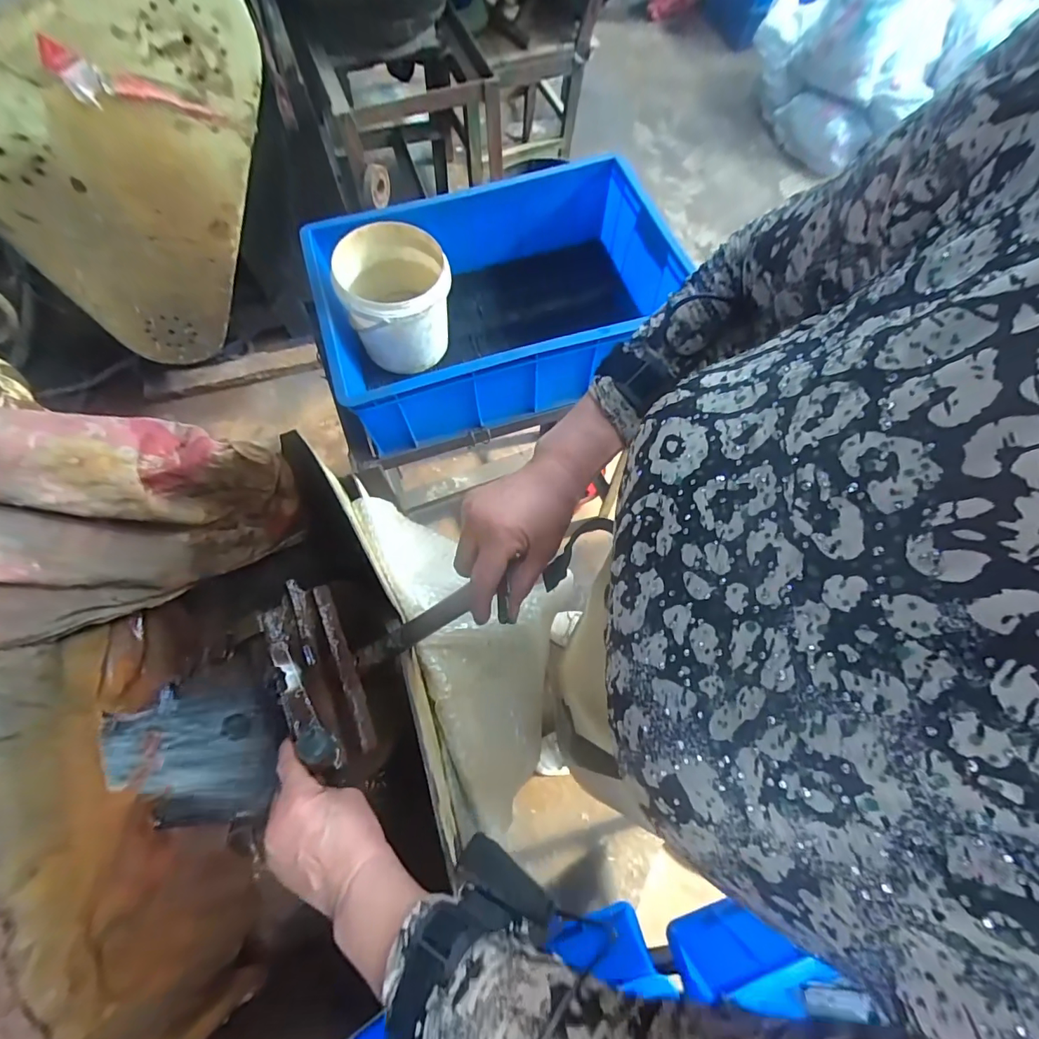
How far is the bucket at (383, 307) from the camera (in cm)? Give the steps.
Edges: (391, 220), (391, 373)
Physical size ≈ 23.4 cm
Apparent size = 373 − 220 = 153 px
Focal length ≈ 470 px
Distance = focal length × physical size ÷ apparent size = 470 × 23.4 ÷ 153 = 71.9 cm
